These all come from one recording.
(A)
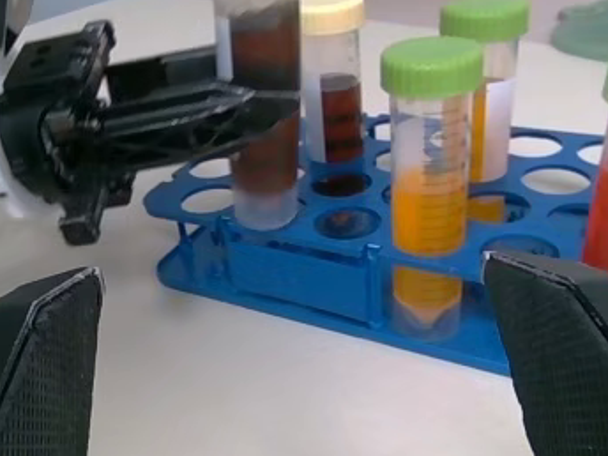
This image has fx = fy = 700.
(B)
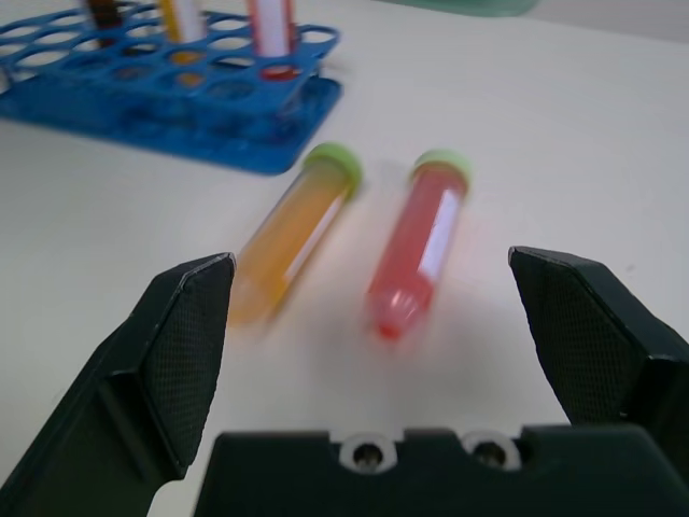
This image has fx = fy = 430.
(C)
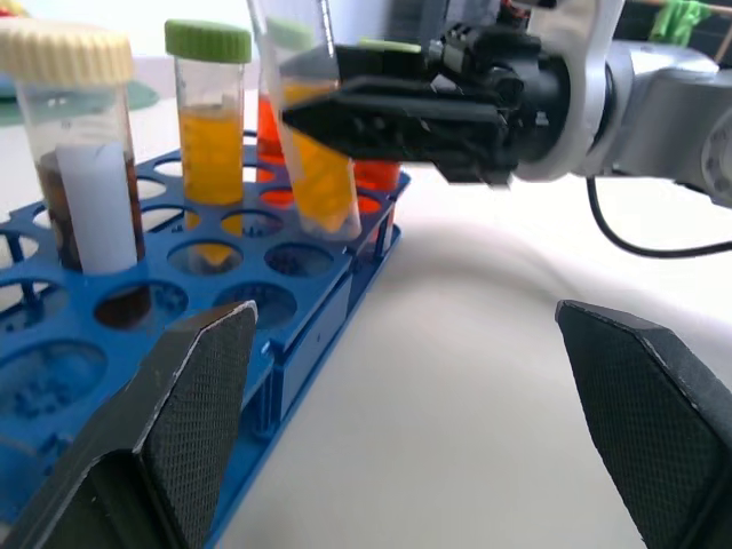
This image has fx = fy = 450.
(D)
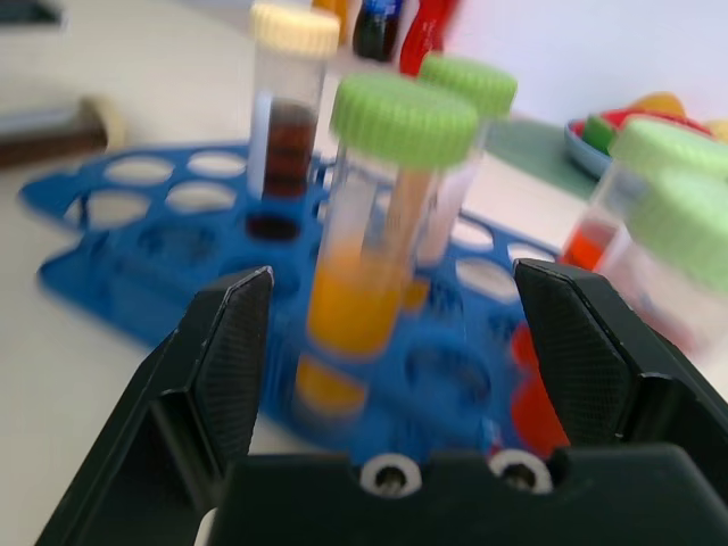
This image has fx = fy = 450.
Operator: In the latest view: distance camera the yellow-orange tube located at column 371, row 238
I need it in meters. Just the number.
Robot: 0.110
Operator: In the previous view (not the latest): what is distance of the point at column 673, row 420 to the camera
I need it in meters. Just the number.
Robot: 0.065
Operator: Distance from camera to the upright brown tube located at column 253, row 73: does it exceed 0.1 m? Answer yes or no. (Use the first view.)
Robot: yes
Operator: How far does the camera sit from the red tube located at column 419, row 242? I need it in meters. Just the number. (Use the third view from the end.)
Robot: 0.193
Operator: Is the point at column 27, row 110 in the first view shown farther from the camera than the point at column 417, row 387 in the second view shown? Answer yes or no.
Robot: yes
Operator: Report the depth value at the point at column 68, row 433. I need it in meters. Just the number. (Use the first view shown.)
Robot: 0.080
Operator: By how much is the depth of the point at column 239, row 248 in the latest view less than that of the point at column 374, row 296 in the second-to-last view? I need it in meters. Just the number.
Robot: 0.085
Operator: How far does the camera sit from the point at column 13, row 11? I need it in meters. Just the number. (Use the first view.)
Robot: 0.231
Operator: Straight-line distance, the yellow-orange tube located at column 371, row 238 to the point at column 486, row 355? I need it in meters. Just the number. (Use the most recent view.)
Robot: 0.069
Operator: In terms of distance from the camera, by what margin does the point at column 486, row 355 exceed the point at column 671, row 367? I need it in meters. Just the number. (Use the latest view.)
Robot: 0.089
